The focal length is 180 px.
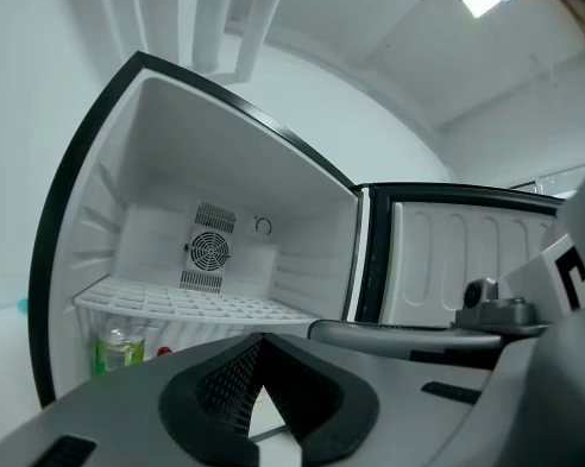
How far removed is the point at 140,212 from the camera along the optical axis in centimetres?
25.5

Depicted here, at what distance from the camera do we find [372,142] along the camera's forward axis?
1.13 metres

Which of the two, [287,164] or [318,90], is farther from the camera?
[318,90]

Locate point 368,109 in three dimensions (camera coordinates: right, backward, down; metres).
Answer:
(0.588, -1.195, -0.922)

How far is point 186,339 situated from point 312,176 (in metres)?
0.39

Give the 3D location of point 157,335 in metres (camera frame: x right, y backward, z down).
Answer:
(-0.254, -0.253, 0.198)

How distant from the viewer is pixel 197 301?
0.773ft

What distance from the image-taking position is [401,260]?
26.7 cm

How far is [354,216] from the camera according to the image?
333 mm

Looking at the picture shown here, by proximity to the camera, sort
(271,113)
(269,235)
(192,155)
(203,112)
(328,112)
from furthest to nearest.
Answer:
(328,112)
(271,113)
(269,235)
(192,155)
(203,112)

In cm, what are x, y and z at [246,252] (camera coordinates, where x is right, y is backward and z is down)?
(-10.6, -40.6, 4.4)

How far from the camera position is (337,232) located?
0.35 metres

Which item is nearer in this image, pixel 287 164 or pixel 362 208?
pixel 287 164

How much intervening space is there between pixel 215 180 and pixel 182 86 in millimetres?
197

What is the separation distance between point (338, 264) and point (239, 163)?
0.24 metres

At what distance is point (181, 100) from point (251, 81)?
2.953ft

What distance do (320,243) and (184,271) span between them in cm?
28.0

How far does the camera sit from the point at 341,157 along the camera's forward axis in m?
0.97

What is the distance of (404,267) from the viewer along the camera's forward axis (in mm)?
267

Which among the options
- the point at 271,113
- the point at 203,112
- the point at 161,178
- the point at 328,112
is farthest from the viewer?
the point at 328,112

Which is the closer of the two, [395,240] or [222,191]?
[395,240]

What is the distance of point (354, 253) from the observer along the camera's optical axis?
0.32 metres

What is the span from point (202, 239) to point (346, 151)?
37.77 inches
